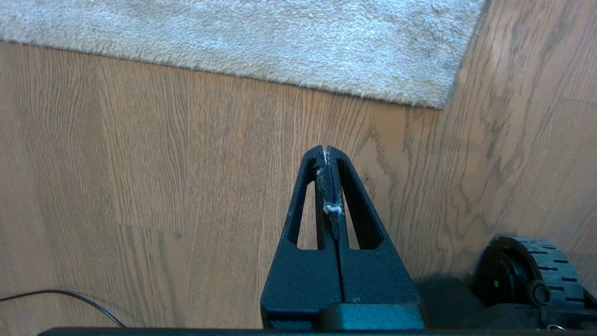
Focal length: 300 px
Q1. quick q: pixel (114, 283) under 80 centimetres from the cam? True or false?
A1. true

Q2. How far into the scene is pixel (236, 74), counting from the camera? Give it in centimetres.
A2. 41.0 centimetres

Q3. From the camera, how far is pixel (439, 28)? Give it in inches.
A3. 14.4 inches

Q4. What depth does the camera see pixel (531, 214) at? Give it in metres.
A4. 0.488 metres

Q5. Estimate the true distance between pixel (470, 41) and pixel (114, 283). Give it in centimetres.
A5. 74.1 centimetres

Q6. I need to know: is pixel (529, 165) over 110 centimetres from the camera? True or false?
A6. false

